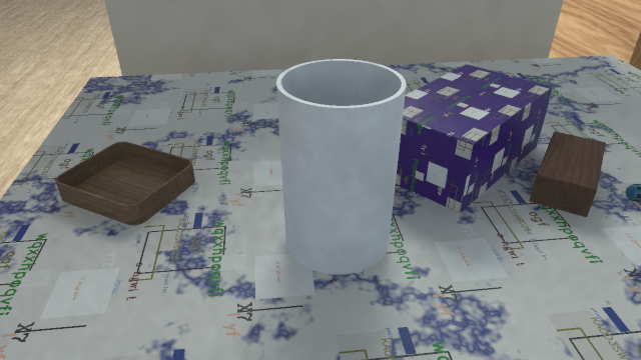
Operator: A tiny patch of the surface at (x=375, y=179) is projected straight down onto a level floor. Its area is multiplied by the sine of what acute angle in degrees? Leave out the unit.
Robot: 1
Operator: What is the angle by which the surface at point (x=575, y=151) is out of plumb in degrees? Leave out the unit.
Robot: 90
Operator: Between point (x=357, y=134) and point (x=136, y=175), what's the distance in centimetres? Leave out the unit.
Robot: 29.0
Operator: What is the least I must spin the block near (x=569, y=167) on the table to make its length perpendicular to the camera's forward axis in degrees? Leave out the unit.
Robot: 60
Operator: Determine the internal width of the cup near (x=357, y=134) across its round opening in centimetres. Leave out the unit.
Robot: 8.6
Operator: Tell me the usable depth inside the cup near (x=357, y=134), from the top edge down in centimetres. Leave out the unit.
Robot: 14.5
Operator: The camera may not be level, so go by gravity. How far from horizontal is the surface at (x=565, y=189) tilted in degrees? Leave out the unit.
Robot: 90
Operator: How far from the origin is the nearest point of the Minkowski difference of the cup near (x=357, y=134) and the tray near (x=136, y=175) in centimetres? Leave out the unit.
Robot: 12.4
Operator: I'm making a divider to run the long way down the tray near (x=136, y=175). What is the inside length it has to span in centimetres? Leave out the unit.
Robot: 10.1
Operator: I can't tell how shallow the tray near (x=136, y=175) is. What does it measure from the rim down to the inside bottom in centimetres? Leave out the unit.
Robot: 2.0
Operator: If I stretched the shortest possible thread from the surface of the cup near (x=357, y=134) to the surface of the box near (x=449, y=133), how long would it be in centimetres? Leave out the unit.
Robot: 6.0
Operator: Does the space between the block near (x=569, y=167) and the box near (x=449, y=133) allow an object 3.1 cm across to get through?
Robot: no
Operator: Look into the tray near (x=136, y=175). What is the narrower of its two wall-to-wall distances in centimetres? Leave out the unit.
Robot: 8.7
